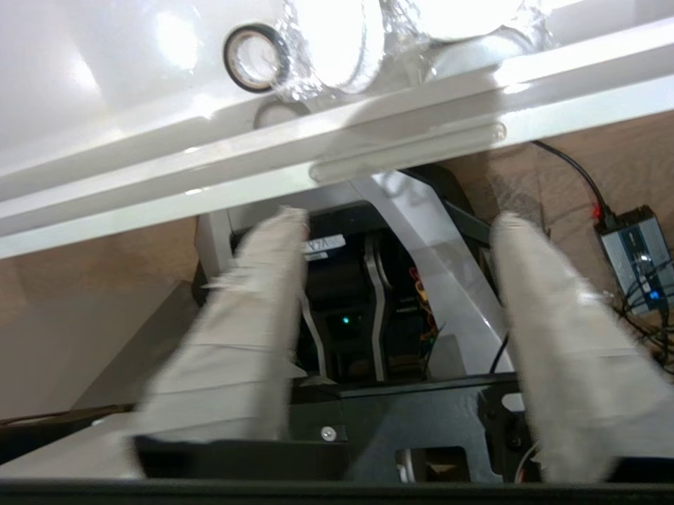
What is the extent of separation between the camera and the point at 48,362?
42.32 inches

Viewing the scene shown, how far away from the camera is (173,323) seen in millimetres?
1148

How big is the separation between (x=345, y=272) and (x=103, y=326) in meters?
0.709

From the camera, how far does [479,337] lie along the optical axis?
2.357ft

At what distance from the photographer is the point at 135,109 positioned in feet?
1.745

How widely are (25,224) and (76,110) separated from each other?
0.690 feet

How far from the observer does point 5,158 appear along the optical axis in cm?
61.7

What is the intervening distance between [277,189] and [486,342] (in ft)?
1.737

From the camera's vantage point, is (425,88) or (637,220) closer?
(425,88)

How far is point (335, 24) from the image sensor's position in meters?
0.308

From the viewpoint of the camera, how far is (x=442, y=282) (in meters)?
0.712

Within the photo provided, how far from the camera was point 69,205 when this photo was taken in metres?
0.392

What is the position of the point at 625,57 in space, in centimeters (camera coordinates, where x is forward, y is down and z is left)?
(23.8, -10.8, -15.9)

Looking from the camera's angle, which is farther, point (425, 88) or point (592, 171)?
point (592, 171)

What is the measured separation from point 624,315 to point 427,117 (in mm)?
853

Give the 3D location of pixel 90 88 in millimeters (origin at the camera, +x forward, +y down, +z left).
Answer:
(530, -187, 278)

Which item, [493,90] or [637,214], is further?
[637,214]

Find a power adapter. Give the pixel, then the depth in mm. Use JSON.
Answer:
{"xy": [641, 255], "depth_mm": 842}
